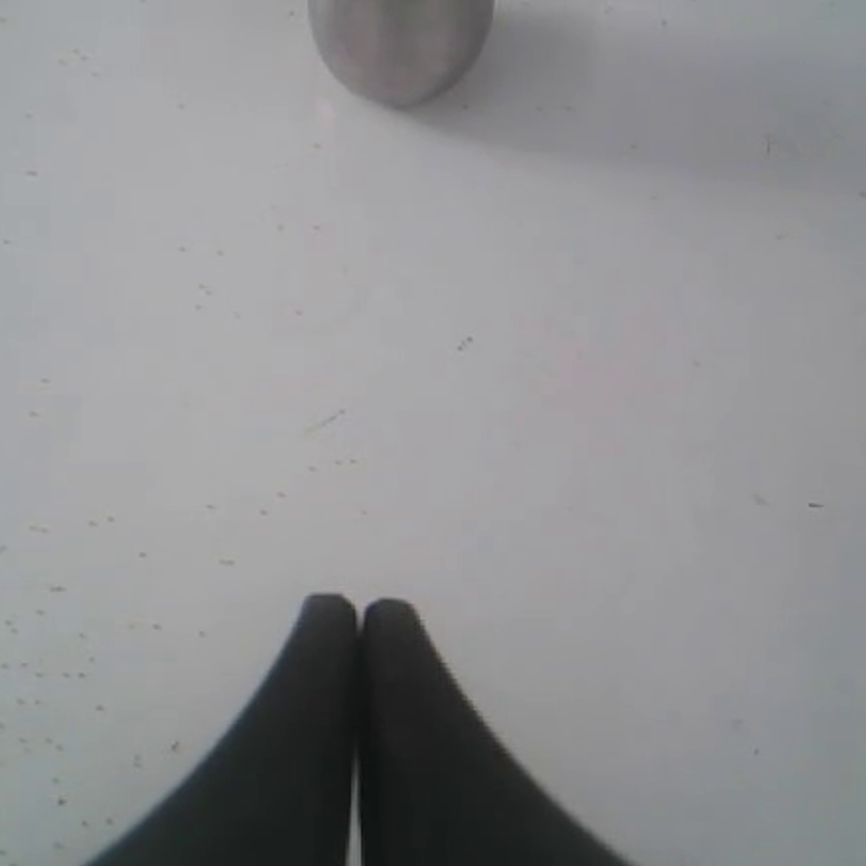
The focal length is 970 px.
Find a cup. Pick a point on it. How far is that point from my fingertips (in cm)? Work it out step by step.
Where the fingertips would meet: at (359, 691), depth ~ 12.0 cm
Cup: at (401, 44), depth ~ 37.5 cm
Ahead = object depth - fingertip depth = 37.5 - 12.0 = 25.5 cm
Right of the fingertips ~ 1.5 cm
Down from the fingertips ~ -18.1 cm
Total distance = sqrt(ahead**2 + right**2 + down**2) = sqrt(25.5**2 + 1.5**2 + (-18.1)**2) = 31.3 cm
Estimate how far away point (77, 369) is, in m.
0.371
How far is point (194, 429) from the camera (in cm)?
36.5
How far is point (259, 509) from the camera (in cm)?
35.6
